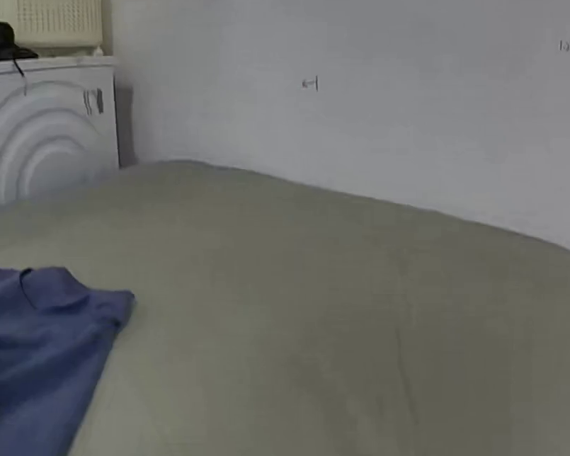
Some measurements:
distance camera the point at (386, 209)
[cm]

89.9 centimetres.

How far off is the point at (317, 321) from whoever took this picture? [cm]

41.0 centimetres.

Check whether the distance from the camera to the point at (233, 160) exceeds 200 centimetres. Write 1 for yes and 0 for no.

0

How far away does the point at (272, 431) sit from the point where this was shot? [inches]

10.4 inches.

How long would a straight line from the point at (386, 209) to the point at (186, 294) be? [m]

0.585 metres.

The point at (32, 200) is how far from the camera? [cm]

76.0 centimetres.

